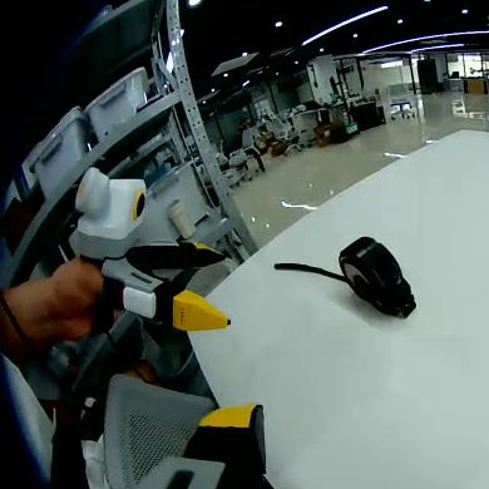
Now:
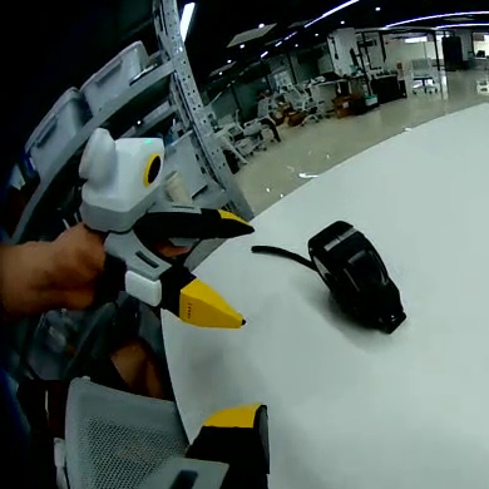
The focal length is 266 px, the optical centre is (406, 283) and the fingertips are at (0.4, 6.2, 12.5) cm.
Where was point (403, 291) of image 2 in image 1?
[413, 287]
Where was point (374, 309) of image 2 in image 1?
[392, 301]
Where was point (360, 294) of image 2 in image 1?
[383, 287]
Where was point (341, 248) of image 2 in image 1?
[369, 255]
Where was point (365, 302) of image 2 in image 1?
[385, 296]
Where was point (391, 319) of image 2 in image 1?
[405, 306]
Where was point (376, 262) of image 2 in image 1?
[394, 265]
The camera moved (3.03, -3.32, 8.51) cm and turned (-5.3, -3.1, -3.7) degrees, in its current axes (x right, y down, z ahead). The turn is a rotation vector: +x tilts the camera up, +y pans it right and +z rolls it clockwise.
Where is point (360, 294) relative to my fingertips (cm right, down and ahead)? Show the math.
In image 1: (383, 287)
Lens distortion: small
Corrected for the turn = (383, 287) rotated by (5.3, 3.1, 3.7) degrees = (398, 261)
Shift in x = 398 − 360 = 38 px
Pixels from centre = 398 − 406 = -8 px
Depth = (focal length × move right − pixels from centre × move ahead) ÷ shift = (266 × 3.03 − (-8) × 8.51) ÷ 38 = (805.98 − (-68.08)) ÷ 38 = 874.06 ÷ 38 = 23.0 cm
Right of the camera = (x − centre x) × depth ÷ focal length = (360 − 406) × 23.0 ÷ 266 = -4.0 cm
Down from the camera = (y − centre y) × depth ÷ focal length = (294 − 283) × 23.0 ÷ 266 = 1.0 cm
Offset = (right, down, depth) − fingertips = (-4.0, 1.0, 23.0) − (0.4, 6.2, 12.5) = (-4.4, -5.2, 10.5) cm
Is that point where the fingertips would close? no
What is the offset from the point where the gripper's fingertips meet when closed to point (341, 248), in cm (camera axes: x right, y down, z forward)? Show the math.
In image 1: (369, 255)
Lens distortion: small
Corrected for the turn = (369, 255) rotated by (5.3, 3.1, 3.7) degrees = (386, 228)
Shift in x = 386 − 341 = 45 px
Pixels from centre = 386 − 406 = -20 px
Depth = (focal length × move right − pixels from centre × move ahead) ÷ shift = (266 × 3.03 − (-20) × 8.51) ÷ 45 = (805.98 − (-170.2)) ÷ 45 = 976.18 ÷ 45 = 21.7 cm
Right of the camera = (x − centre x) × depth ÷ focal length = (341 − 406) × 21.7 ÷ 266 = -5.3 cm
Down from the camera = (y − centre y) × depth ÷ focal length = (248 − 283) × 21.7 ÷ 266 = -2.9 cm
Offset = (right, down, depth) − fingertips = (-5.3, -2.9, 21.7) − (0.4, 6.2, 12.5) = (-5.7, -9.1, 9.2) cm
Is that point where the fingertips would close? no
